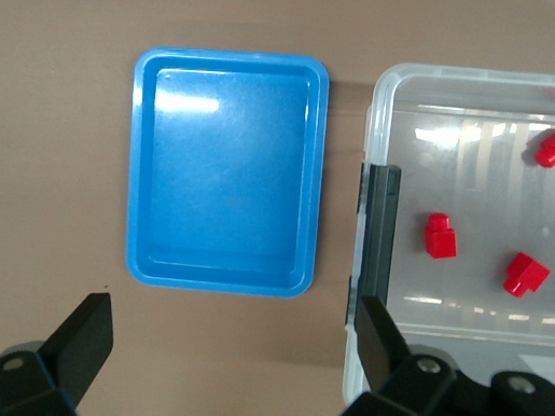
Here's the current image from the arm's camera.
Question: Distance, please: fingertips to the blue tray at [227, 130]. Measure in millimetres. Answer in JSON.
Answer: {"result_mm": 447}

